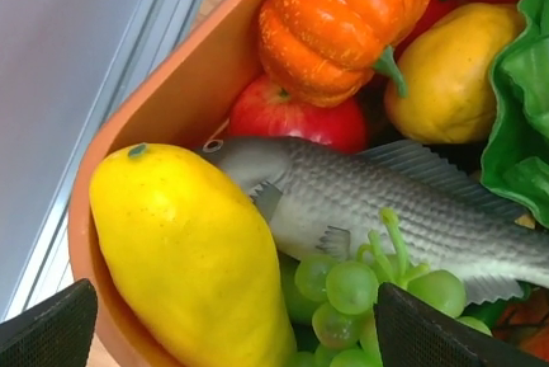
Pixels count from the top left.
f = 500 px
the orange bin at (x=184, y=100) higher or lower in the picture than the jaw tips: higher
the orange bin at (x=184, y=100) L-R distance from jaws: 2.3 cm left
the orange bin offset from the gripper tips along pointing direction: 10.2 cm
